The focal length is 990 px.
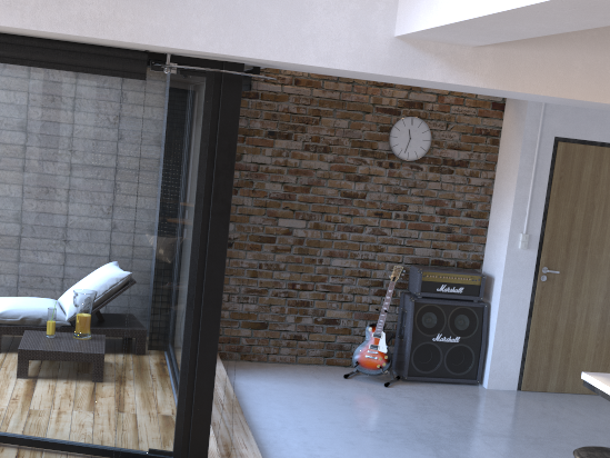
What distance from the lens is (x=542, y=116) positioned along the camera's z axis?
7906 millimetres

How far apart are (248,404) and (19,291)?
236cm

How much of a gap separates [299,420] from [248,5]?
10.9ft

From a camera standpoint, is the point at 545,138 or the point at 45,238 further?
the point at 545,138

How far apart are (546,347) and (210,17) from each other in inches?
196

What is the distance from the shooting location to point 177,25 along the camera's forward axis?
14.0 feet

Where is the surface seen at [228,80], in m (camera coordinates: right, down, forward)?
(-0.37, -0.71, 4.82)

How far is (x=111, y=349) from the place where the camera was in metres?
5.05

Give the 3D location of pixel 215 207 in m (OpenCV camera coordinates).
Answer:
(-0.44, -0.10, 4.88)

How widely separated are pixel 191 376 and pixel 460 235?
157 inches

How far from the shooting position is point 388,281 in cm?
834

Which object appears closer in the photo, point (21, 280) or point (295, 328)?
point (21, 280)

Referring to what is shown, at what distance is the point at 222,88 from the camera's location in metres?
4.82

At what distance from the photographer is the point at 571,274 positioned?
813 centimetres

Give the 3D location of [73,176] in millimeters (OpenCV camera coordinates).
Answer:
(-1152, -260, 4987)

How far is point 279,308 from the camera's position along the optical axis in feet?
26.9

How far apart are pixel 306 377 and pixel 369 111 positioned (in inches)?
87.6

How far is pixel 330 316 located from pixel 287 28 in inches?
168

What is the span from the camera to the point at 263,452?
19.6 feet

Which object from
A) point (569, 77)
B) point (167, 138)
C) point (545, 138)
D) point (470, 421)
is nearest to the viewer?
point (569, 77)

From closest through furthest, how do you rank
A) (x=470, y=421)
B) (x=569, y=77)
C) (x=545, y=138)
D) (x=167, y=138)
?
(x=569, y=77) < (x=167, y=138) < (x=470, y=421) < (x=545, y=138)

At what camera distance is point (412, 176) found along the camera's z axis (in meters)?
8.27

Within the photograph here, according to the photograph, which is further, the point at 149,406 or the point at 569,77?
the point at 149,406
